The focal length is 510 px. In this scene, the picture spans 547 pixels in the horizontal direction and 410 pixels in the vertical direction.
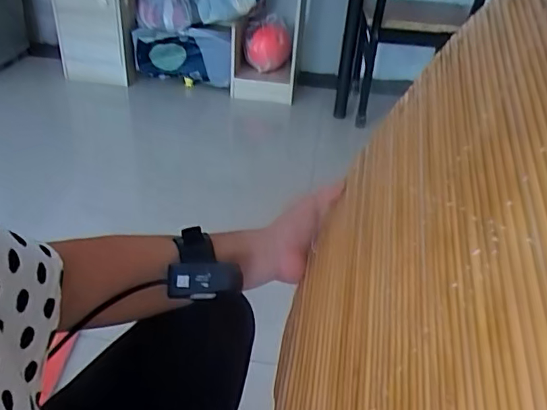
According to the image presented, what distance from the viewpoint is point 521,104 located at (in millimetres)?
381

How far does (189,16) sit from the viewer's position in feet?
5.675

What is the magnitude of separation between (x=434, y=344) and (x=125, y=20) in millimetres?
1698

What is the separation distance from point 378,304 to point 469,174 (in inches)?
4.97

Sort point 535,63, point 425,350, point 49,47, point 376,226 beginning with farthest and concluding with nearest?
point 49,47
point 376,226
point 535,63
point 425,350

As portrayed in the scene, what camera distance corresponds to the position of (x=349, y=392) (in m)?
0.398

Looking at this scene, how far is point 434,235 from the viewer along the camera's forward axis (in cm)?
39.9

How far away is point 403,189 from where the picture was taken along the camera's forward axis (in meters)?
0.476

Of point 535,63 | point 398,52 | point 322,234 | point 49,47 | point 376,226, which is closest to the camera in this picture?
point 535,63

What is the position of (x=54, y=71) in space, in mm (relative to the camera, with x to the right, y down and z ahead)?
(-844, -516, 1961)

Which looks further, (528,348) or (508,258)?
(508,258)

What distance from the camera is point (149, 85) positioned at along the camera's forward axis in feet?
6.326

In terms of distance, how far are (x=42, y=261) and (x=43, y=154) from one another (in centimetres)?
186.0

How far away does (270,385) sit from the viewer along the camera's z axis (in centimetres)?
99.3

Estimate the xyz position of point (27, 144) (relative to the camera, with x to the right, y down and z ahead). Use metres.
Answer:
(-1.000, -0.246, 2.075)

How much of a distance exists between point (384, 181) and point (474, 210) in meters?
0.156

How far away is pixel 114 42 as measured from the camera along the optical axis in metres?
1.777

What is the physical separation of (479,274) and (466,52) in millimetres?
246

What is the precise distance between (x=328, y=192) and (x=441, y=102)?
0.164 metres

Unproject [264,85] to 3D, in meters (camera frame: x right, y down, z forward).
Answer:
(-0.033, -0.419, 1.790)

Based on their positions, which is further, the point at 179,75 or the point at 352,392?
the point at 179,75

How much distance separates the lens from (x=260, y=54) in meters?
1.803

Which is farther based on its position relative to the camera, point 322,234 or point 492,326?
point 322,234
